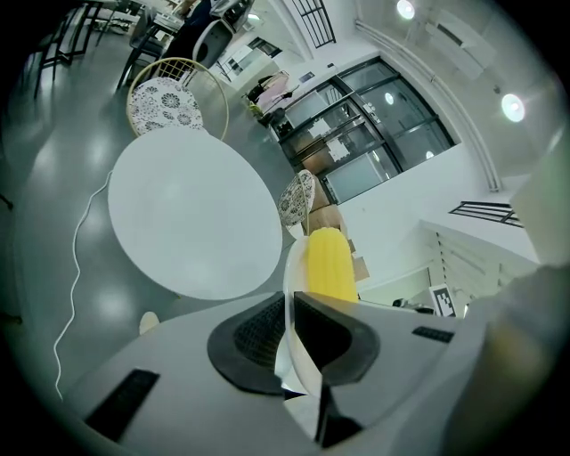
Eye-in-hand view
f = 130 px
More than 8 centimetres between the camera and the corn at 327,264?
yes
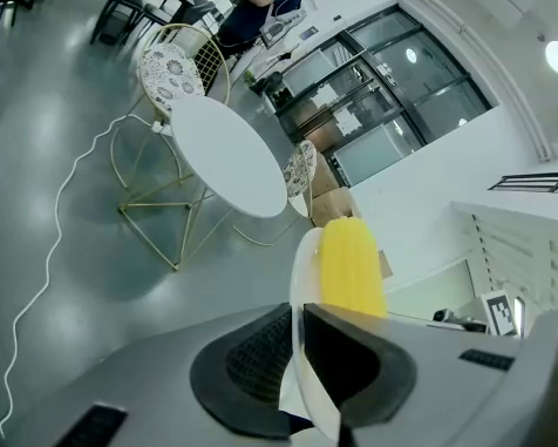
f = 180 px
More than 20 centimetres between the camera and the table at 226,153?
yes
